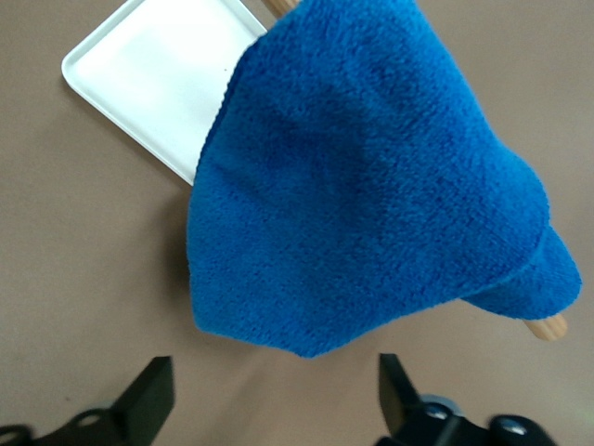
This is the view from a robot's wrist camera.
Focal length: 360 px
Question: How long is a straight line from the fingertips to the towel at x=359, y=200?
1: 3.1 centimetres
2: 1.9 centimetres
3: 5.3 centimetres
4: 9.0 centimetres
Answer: 4: 9.0 centimetres

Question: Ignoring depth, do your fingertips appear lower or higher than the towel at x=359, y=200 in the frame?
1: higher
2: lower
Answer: 2: lower

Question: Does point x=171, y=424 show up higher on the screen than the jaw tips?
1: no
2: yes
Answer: 1: no

